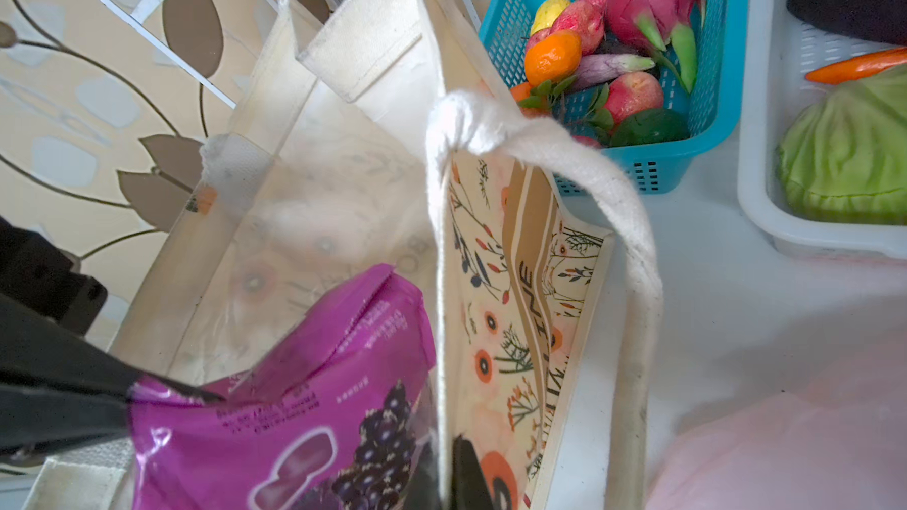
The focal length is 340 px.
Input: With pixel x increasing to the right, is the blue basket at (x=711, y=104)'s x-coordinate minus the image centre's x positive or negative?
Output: Positive
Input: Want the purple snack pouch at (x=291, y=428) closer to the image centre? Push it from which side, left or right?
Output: Left
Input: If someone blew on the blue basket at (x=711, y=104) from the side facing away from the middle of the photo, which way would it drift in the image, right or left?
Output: Left
